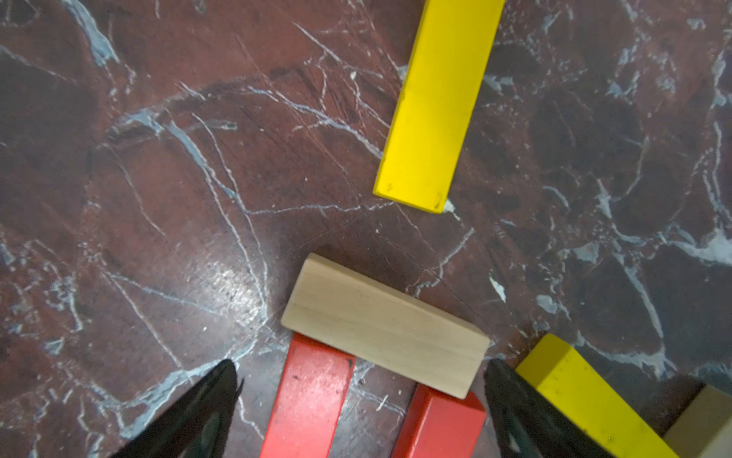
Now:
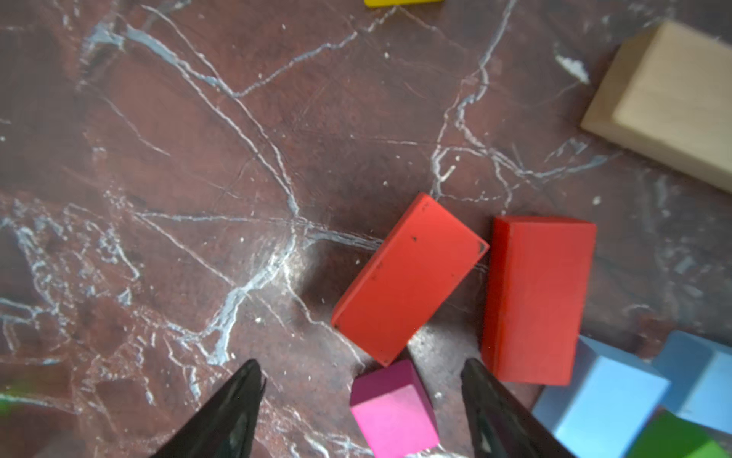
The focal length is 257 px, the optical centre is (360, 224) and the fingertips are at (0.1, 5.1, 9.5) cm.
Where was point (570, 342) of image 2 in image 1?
out of view
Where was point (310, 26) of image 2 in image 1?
[327, 188]
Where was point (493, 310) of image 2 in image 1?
[401, 447]
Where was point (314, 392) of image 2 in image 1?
out of view
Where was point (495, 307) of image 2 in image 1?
[404, 447]
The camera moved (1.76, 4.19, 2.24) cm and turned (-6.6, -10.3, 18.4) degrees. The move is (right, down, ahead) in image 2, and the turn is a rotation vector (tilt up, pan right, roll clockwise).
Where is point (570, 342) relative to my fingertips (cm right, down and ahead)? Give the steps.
In image 1: out of view, so can't triangulate
Depth by eye ≈ 9.7 cm
Right of the camera ≈ 8.0 cm
Down from the camera ≈ 4.2 cm
Offset = (right, down, depth) - fingertips = (8.0, 4.2, 9.7) - (0.1, 5.1, 9.5) = (7.9, -0.9, 0.2) cm
Between the fingers? no
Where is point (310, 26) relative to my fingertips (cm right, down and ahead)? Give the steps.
In image 1: (327, 188)
Lens distortion: small
Without the rotation = (327, 188) rotated by (6.6, 10.3, -18.4) degrees = (358, 163)
Parallax in y = 163 - 26 = 137 px
Pixels from centre = 163 - 224 = -61 px
Depth = (focal length · move down - pixels from centre · move ahead) / parallax = (257 · 4.19 - (-61) · 2.24) / 137 = (1076.83 - (-136.64)) / 137 = 1213.47 / 137 = 8.9 cm
Right of the camera ≈ -1.7 cm
Down from the camera ≈ -6.4 cm
Offset = (right, down, depth) - fingertips = (-1.7, -6.4, 8.9) - (0.1, 5.1, 9.5) = (-1.8, -11.5, -0.6) cm
Between the fingers? no
